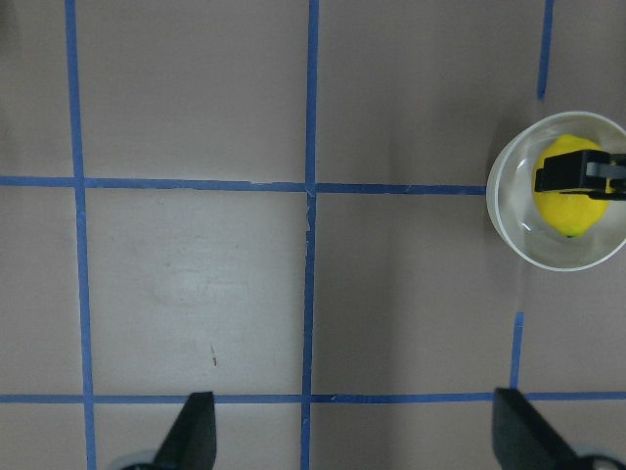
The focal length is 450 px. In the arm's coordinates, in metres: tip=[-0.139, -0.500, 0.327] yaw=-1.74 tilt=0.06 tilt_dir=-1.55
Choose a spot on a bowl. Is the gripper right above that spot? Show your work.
Bowl: pixel (518, 222)
Going straight down, the gripper lands at: (310, 259)
Error right in the picture: about 0.225 m
Error up in the picture: about 0.034 m
Picture right, in the arm's axes = (cos(yaw), sin(yaw)) = (cos(-1.74), sin(-1.74)) = (-0.168, -0.986)
Picture up, in the arm's axes = (-sin(yaw), cos(yaw)) = (0.986, -0.168)
Move = error right * picture right + error up * picture up = 0.225 * (-0.168, -0.986) + 0.034 * (0.986, -0.168) = (-0.004, -0.228) m
Goal = tip + move = (-0.139, -0.500) + (-0.004, -0.228) = (-0.143, -0.728) m
Length of the move = sqrt((-0.004)^2 + (-0.228)^2) = 0.228 m
Lined up (within 0.02 m)? 0.228 >= 0.02, so no
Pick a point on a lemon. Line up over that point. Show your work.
Lemon: pixel (572, 214)
Going straight down, the gripper lands at: (310, 259)
Error right in the picture: about 0.258 m
Error up in the picture: about 0.044 m
Picture right, in the arm's axes = (cos(yaw), sin(yaw)) = (cos(-1.74), sin(-1.74)) = (-0.168, -0.986)
Picture up, in the arm's axes = (-sin(yaw), cos(yaw)) = (0.986, -0.168)
Move = error right * picture right + error up * picture up = 0.258 * (-0.168, -0.986) + 0.044 * (0.986, -0.168) = (0.000, -0.262) m
Goal = tip + move = (-0.139, -0.500) + (0.000, -0.262) = (-0.139, -0.762) m
Length of the move = sqrt(0.000^2 + (-0.262)^2) = 0.262 m
Lined up to begin with (within 0.02 m)? 0.262 >= 0.02, so no
